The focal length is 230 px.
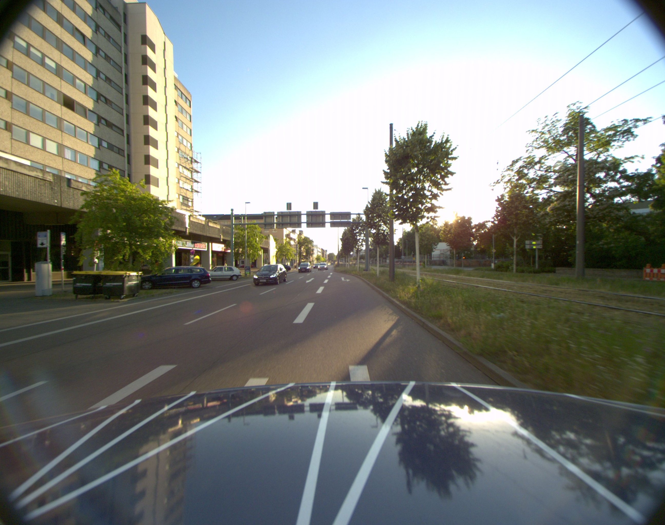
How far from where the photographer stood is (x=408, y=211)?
8968mm

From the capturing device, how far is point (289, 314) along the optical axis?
25.2 feet

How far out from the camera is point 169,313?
27.5ft

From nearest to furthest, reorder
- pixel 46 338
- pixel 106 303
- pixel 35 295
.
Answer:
pixel 46 338 < pixel 106 303 < pixel 35 295

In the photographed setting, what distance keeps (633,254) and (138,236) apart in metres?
39.4

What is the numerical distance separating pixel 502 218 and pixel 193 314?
2200cm

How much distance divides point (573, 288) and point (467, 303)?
8916 millimetres

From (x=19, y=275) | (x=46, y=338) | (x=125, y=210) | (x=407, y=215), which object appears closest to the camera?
(x=46, y=338)

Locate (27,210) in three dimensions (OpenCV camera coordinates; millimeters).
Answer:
(-20655, -3693, 15739)

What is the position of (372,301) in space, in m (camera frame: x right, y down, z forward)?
(1.63, 1.52, 9.83)

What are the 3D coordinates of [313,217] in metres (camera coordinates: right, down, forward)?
(-2.27, -5.34, 26.24)

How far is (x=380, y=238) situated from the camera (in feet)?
62.6

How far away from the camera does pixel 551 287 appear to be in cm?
1236

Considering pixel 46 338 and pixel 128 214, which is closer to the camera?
pixel 46 338

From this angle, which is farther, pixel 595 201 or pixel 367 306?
pixel 595 201

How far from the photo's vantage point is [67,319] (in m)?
8.12

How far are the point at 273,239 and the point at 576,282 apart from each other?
53.3 meters

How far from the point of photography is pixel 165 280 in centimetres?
1532

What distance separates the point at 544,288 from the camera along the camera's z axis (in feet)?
38.5

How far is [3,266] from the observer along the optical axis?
17354mm

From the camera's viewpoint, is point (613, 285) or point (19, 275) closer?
point (613, 285)

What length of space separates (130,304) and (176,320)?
19.0ft

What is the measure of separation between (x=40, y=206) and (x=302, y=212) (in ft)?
62.5
